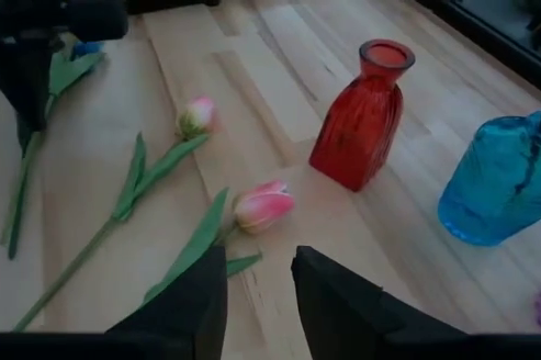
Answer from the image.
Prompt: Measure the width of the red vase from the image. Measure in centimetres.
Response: The red vase: about 5.3cm.

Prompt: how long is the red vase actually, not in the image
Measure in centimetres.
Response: 11.2cm or so.

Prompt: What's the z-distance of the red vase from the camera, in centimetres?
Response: I'd say 27.9cm.

